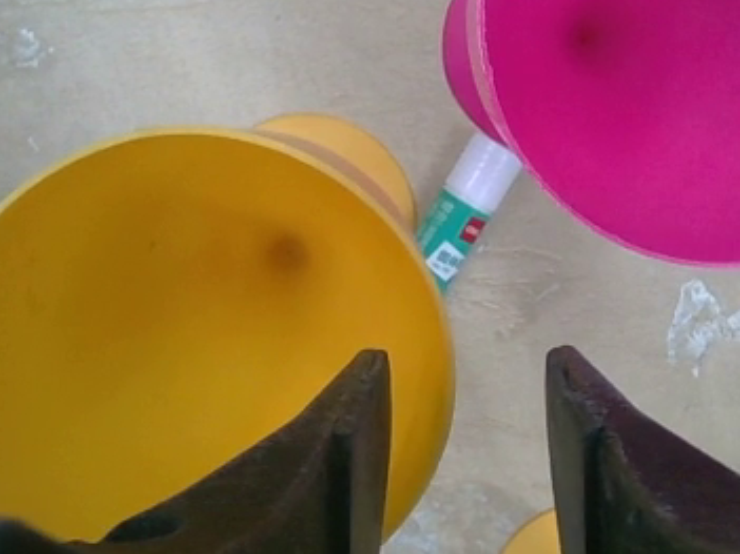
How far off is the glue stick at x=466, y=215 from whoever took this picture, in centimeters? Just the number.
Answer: 27.4
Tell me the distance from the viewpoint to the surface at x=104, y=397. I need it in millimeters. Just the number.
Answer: 174
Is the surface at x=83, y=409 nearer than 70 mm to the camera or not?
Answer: no
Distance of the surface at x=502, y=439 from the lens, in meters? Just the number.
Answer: 0.311
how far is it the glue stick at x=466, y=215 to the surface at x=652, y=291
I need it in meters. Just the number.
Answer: 0.079
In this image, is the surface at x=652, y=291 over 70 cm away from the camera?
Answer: no
